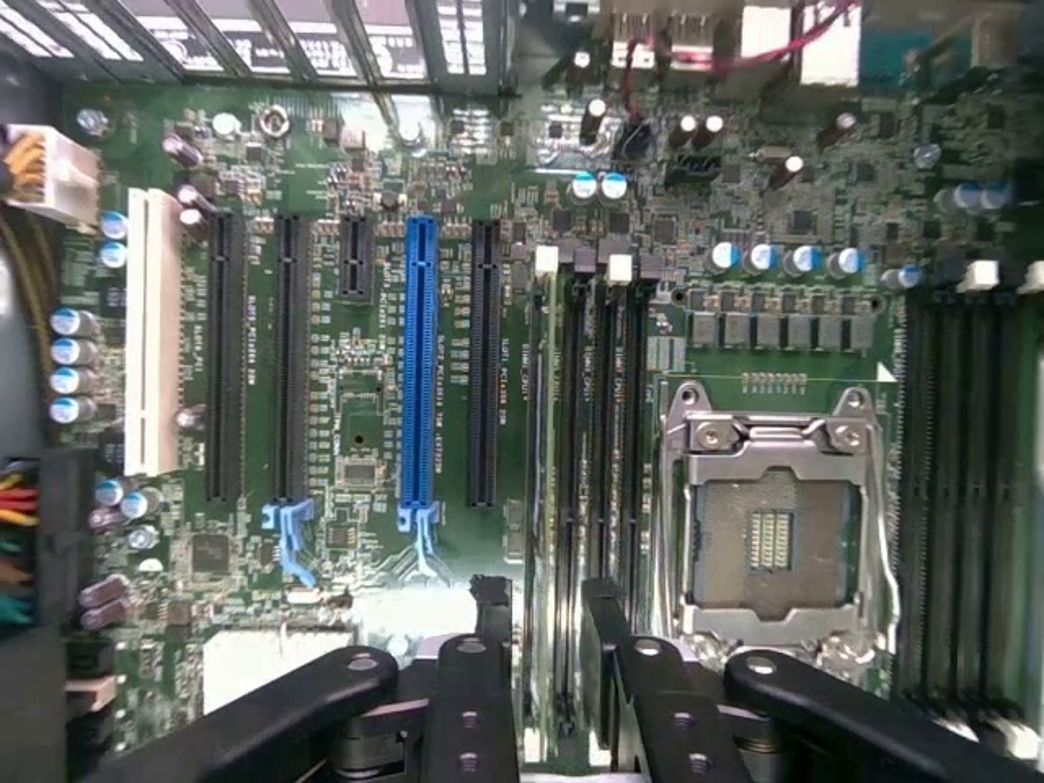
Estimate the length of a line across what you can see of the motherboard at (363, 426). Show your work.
Actual size: about 27.6 cm
Edges: (62, 425), (907, 428)
Size in the image = sqrt((907 - 62)^2 + (428 - 425)^2) = 845 px
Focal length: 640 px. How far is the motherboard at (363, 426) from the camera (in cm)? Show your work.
Depth = focal length * actual size / size in the image = 640 * 27.6 / 845 = 20.9 cm
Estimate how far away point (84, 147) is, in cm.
20.2
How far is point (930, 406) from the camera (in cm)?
21.4
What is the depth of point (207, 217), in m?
0.197
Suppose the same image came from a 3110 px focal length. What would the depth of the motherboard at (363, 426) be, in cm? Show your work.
Depth = focal length * actual size / size in the image = 3110 * 27.6 / 845 = 101.6 cm
